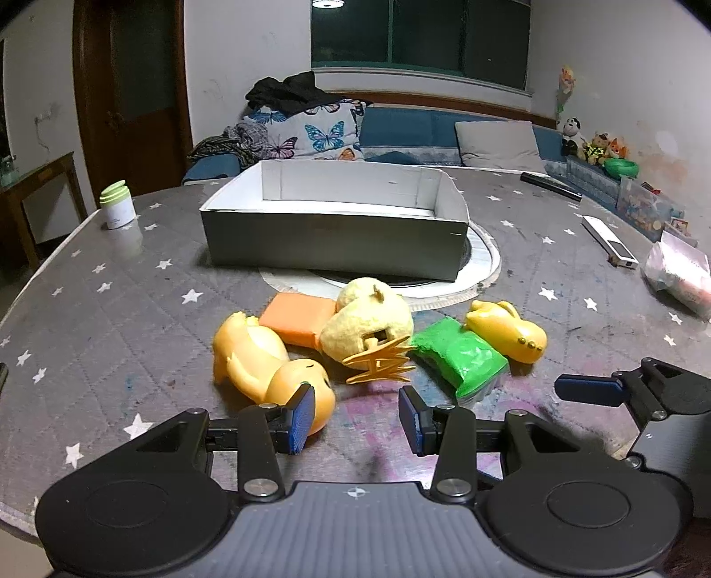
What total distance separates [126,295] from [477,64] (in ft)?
10.492

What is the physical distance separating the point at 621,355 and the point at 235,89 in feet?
7.142

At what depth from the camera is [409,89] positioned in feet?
7.005

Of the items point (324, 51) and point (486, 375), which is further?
point (324, 51)

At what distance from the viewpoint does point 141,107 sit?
158.2 centimetres

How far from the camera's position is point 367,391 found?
229mm

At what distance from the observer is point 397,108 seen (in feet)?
5.751

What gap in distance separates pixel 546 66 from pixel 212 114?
2767 mm

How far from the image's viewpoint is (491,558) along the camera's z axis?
0.040 m

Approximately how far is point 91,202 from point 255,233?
2.425 metres

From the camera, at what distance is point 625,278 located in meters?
0.360

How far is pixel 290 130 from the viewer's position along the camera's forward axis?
58.62 inches

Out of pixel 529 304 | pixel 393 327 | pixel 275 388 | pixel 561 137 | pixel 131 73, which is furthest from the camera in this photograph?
pixel 561 137

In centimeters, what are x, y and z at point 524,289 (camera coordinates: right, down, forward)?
(18.2, -2.6, 32.9)

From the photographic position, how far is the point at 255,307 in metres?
0.298

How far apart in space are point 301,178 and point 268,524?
0.482 meters

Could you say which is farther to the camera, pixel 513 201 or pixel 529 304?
pixel 513 201

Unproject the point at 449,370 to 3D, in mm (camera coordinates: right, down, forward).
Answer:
(63, 40, 221)

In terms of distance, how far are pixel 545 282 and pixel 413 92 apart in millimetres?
2492

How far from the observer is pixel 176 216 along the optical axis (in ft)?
1.580

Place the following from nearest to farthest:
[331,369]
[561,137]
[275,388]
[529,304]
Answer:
[275,388] < [331,369] < [529,304] < [561,137]

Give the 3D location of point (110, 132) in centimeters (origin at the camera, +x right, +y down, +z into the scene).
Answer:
(-178.1, -130.1, 160.4)

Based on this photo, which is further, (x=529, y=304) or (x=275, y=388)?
(x=529, y=304)
